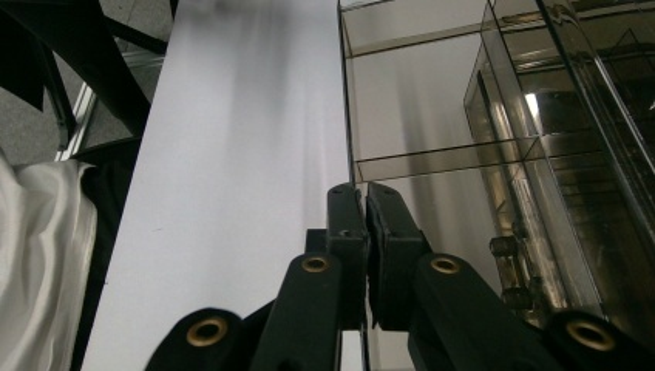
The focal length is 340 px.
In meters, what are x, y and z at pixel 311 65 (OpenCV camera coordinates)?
(-0.013, -0.097, 0.272)

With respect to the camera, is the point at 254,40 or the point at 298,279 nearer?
the point at 298,279

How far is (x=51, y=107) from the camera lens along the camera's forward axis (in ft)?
4.221

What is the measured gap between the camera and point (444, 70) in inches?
9.68

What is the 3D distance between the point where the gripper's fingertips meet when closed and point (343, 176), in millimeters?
111

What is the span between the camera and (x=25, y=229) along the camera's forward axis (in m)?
0.294

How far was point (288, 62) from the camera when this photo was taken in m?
0.277

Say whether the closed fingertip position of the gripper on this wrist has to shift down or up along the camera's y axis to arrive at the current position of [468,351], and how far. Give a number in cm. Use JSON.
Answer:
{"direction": "down", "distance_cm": 1.8}

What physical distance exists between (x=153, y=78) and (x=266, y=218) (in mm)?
1300

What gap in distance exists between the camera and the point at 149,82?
4.164 ft

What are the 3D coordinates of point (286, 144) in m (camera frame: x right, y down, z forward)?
(-0.029, -0.030, 0.242)

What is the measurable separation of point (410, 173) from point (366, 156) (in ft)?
0.102

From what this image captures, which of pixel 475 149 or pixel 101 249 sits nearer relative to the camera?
pixel 475 149

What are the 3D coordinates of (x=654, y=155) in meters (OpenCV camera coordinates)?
(0.075, -0.007, 0.076)

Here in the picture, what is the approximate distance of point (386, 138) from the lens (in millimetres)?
230

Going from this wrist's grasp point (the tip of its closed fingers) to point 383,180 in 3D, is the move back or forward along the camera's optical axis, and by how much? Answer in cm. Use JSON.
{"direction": "forward", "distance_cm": 10.5}

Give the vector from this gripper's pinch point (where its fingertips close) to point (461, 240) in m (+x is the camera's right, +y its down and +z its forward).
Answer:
(0.068, 0.025, 0.079)

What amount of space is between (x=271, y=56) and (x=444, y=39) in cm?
14.0

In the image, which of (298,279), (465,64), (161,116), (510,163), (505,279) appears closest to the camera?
(298,279)

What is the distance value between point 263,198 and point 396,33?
171mm

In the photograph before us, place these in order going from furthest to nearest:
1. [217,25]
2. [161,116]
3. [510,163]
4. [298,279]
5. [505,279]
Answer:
1. [217,25]
2. [161,116]
3. [510,163]
4. [505,279]
5. [298,279]

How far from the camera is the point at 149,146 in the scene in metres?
0.264

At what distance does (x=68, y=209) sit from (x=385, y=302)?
0.350 metres

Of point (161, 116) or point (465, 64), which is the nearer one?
point (465, 64)

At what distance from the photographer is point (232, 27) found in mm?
310

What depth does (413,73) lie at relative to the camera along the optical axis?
0.250 m

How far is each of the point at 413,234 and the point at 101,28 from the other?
1.531 ft
